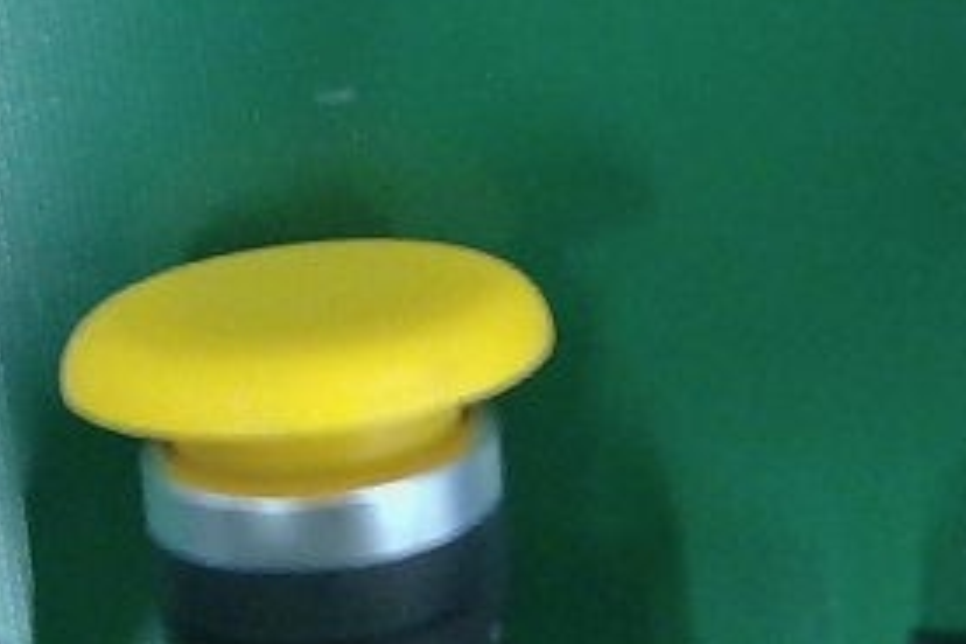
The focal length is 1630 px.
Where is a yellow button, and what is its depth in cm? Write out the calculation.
Position in the image: (313, 365)
Endpoints: (68, 397), (551, 337)
Apparent size = sqrt((551 - 68)^2 + (397 - 337)^2) = 487 px
Actual size: about 4.1 cm
Depth = focal length * actual size / apparent size = 1630 * 4.1 / 487 = 13.7 cm
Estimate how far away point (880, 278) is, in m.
0.15
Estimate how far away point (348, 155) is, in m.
0.15
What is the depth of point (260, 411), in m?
0.13
